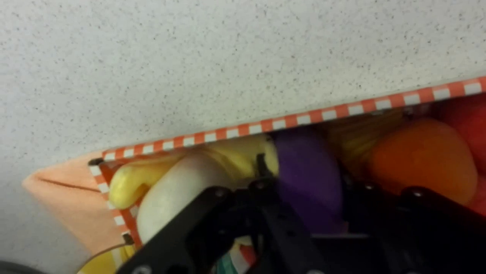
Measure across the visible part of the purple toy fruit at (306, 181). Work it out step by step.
True span ≈ 3.2 cm
Edges: (279, 184), (340, 178)
Span in pixels = √((340 − 279)² + (184 − 178)²) = 61 px
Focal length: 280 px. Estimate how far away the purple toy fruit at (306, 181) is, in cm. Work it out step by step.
Depth = focal length × true span ÷ span in pixels = 280 × 3.2 ÷ 61 = 14.7 cm
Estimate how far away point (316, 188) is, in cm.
13.9
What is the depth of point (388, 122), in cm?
17.1
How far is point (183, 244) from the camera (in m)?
0.091
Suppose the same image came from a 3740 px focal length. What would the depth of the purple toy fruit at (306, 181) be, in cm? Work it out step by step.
Depth = focal length × true span ÷ span in pixels = 3740 × 3.2 ÷ 61 = 196.2 cm
